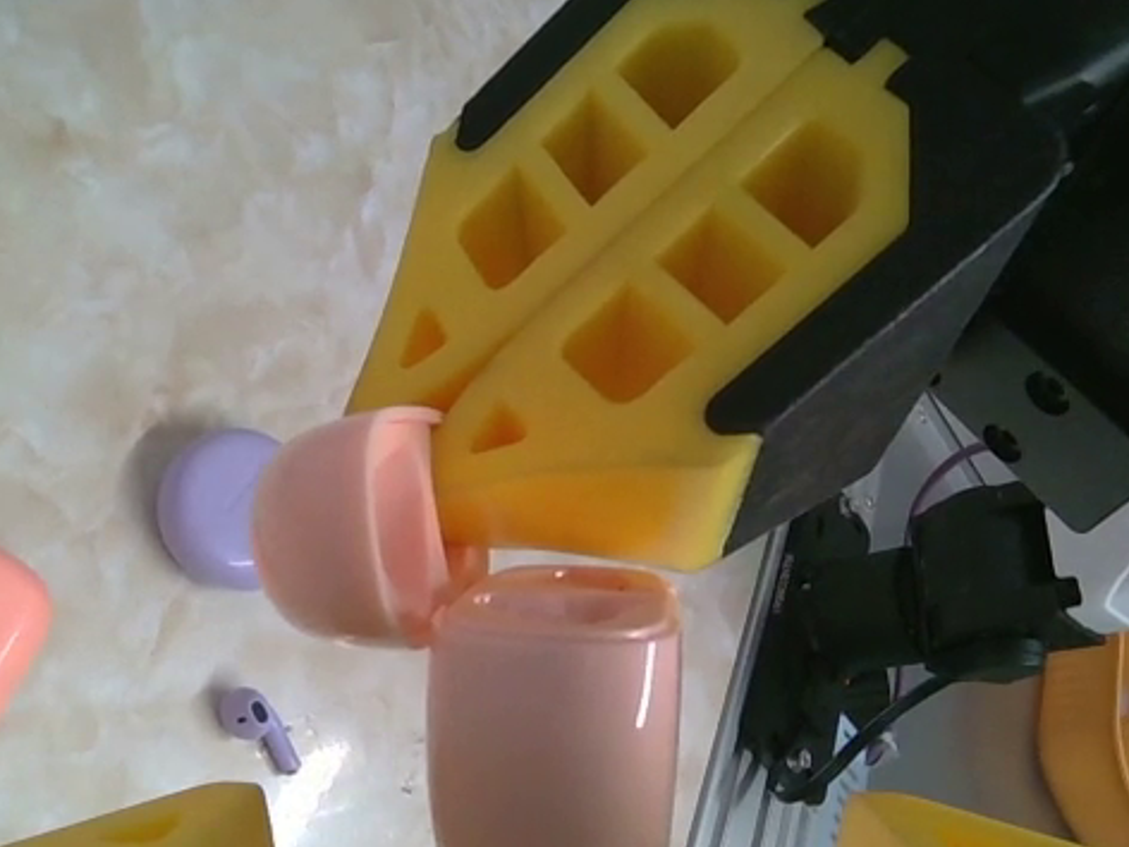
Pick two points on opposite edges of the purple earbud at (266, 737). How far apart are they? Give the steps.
Actual size ≈ 3.3 cm
Opposite edges: (221, 692), (297, 768)
Size in the image = sqrt((297 - 221)^2 + (768 - 692)^2) = 107 px
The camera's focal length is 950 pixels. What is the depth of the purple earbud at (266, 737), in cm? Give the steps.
Depth = focal length * actual size / size in the image = 950 * 3.3 / 107 = 29.3 cm
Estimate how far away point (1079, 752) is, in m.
0.719
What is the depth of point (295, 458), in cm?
8.2
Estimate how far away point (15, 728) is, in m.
0.235
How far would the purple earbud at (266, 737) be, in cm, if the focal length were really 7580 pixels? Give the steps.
Depth = focal length * actual size / size in the image = 7580 * 3.3 / 107 = 233.8 cm
